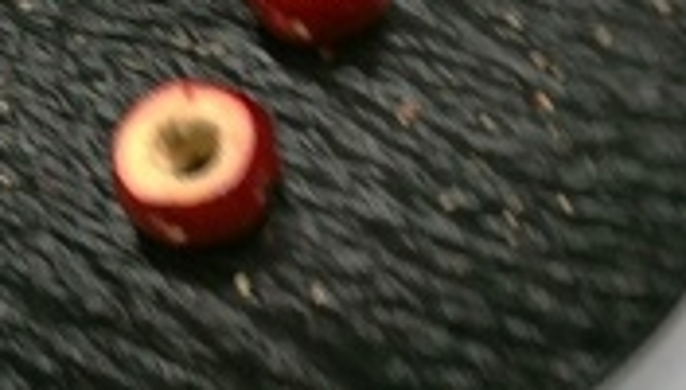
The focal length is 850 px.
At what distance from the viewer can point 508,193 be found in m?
0.164

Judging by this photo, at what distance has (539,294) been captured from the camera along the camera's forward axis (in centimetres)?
15.0

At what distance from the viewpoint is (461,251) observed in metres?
0.158

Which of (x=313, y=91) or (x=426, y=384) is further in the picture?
(x=313, y=91)

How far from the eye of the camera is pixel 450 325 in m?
0.149

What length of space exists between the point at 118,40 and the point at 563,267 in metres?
0.106

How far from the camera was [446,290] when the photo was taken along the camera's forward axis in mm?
153

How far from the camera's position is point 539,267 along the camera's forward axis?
15.3 centimetres

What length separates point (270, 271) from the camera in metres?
0.159

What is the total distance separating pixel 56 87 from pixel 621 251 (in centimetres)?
11.9

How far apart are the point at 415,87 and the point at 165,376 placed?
0.259 feet

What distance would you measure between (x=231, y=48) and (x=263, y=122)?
0.119 feet

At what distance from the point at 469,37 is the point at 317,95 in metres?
0.035

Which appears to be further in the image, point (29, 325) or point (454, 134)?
point (454, 134)

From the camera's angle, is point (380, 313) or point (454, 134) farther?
point (454, 134)

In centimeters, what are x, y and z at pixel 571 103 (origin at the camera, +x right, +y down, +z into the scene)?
(4.5, -1.8, 17.2)

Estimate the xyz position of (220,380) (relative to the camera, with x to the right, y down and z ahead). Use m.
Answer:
(-0.021, 0.032, 0.144)

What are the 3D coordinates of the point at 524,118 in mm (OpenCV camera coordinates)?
(36, -15, 172)

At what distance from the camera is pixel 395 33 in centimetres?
18.6

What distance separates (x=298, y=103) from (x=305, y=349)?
0.056 metres

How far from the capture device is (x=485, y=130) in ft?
0.565
